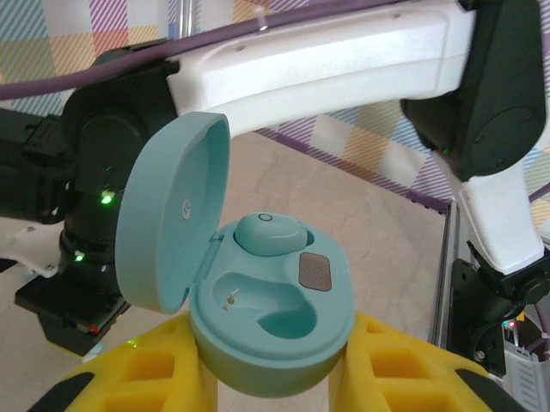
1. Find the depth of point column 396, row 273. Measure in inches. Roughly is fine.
21 in
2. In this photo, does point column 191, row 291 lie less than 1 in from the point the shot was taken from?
no
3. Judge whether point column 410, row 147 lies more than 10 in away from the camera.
yes
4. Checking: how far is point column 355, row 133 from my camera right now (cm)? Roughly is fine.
78 cm
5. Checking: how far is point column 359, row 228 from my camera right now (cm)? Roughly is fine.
60 cm
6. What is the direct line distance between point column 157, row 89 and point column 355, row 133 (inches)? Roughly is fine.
26 in
